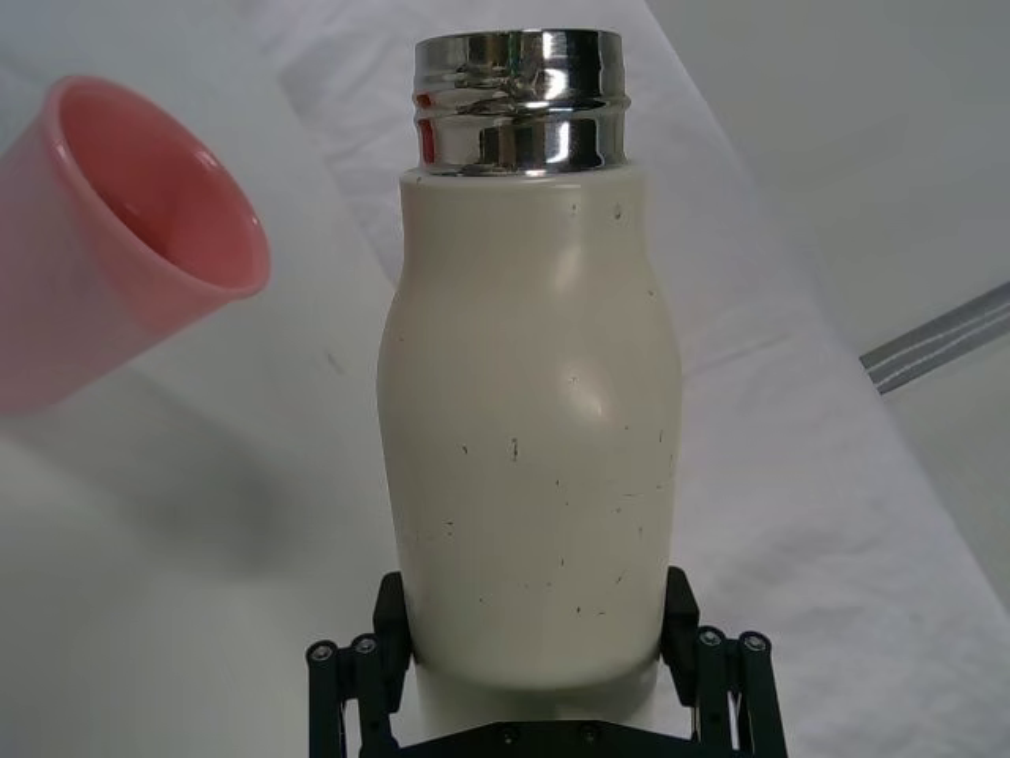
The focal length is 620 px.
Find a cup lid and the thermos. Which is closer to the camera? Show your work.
Cup lid: pixel (119, 237), depth ≈ 13.9 cm
Thermos: pixel (537, 444), depth ≈ 11.3 cm
Compare the depths: 11.3 < 13.9
Answer: thermos
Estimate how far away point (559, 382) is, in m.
0.111
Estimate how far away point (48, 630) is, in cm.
16.6
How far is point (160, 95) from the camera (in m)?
0.365
